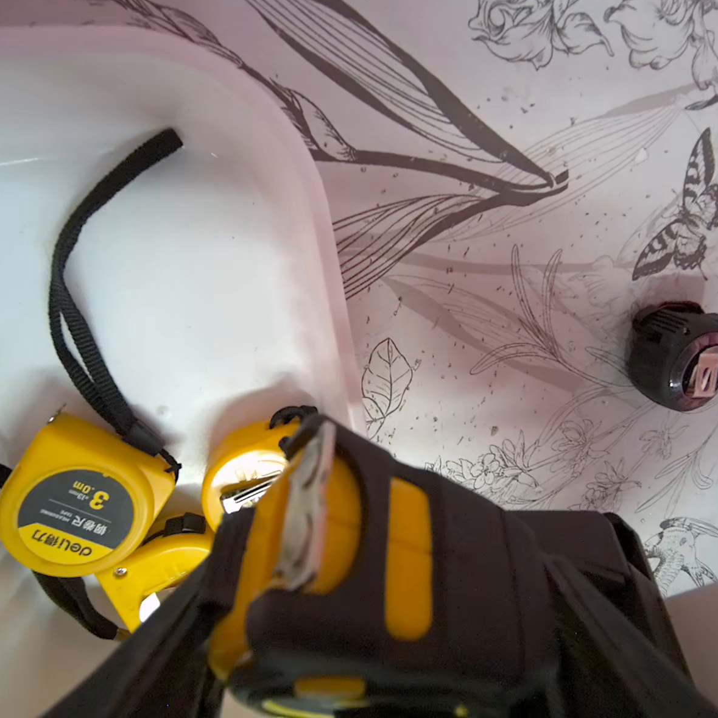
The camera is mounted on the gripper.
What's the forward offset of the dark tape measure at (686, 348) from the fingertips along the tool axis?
~153 mm
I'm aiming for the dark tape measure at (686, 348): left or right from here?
right
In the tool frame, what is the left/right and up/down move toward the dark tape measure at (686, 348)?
173 mm to the right, then 22 mm down
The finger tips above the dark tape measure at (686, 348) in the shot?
no
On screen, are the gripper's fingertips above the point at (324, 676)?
yes
